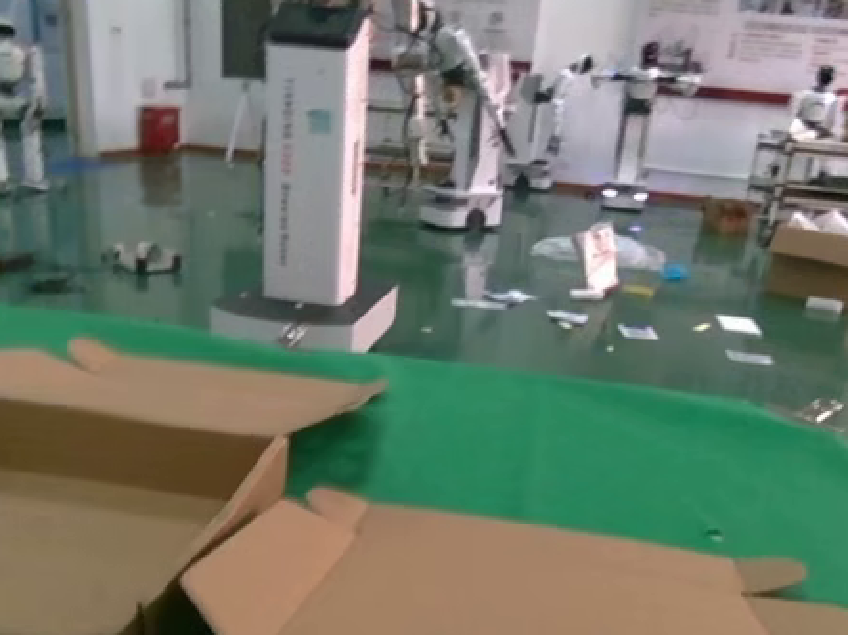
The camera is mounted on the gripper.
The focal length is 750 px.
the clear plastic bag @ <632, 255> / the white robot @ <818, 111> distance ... 2.241 m
